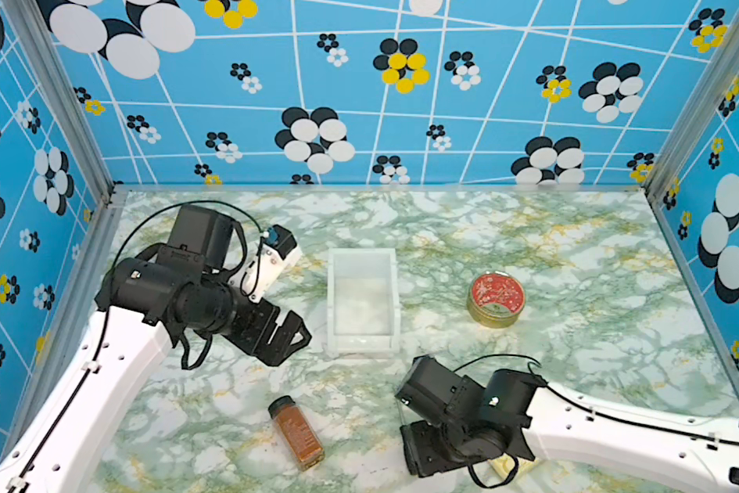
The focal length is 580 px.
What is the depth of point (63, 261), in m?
1.126
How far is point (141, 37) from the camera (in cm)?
100.0
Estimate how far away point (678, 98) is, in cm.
108.7
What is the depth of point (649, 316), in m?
1.020
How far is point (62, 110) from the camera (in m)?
1.076
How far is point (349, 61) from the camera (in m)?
1.038
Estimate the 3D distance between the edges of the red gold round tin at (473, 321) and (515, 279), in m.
0.109
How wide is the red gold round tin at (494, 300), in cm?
9.9
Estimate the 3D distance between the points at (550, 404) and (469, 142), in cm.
72.6
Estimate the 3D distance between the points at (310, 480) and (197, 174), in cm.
68.9
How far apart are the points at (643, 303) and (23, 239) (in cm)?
110.0
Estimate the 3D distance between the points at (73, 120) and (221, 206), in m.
0.323
